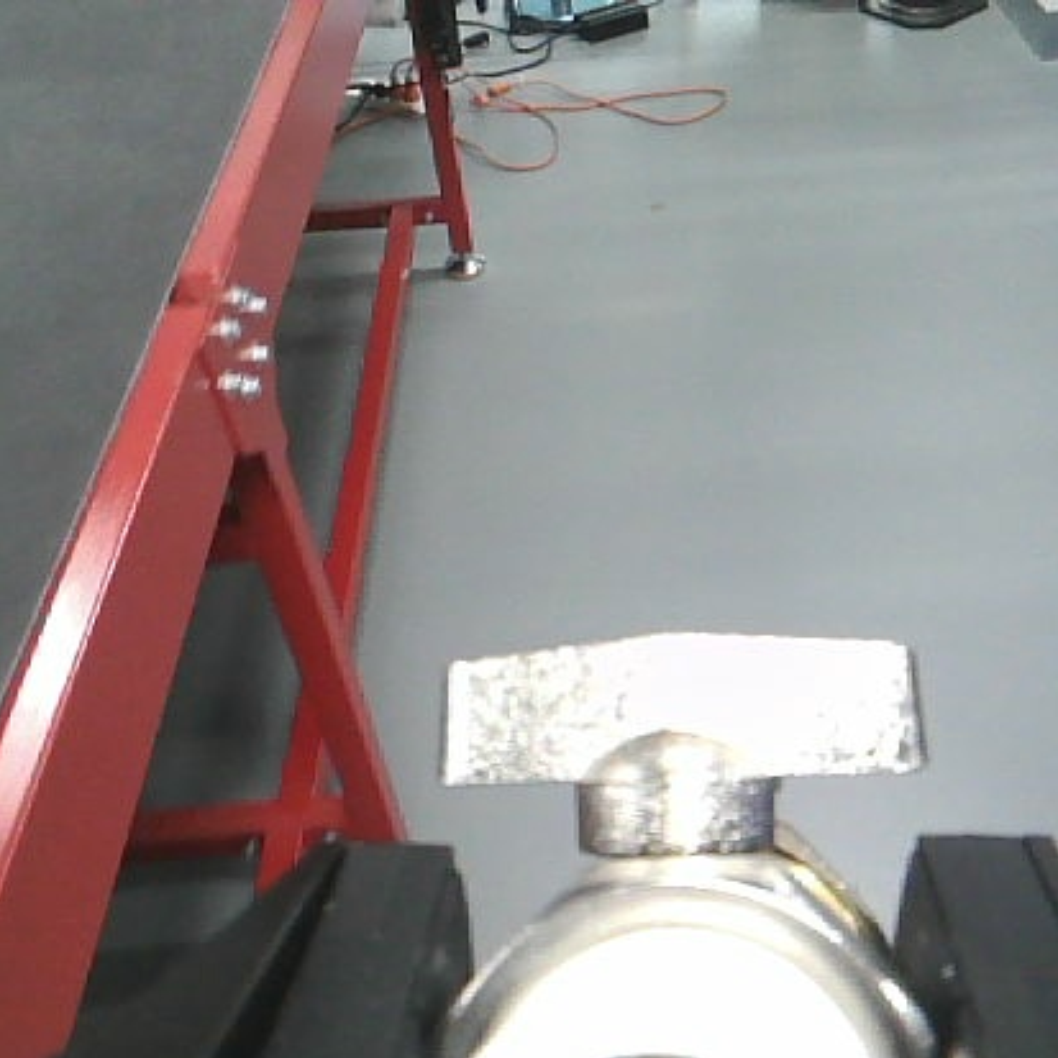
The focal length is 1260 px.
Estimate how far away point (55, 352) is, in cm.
83.1
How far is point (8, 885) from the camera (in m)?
0.506
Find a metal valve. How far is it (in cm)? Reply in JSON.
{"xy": [682, 1025], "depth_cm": 10.3}
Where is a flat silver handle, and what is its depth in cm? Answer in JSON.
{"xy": [682, 713], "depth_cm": 14.7}
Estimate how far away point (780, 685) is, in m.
0.155
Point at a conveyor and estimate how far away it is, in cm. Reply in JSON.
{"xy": [26, 308], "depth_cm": 87.5}
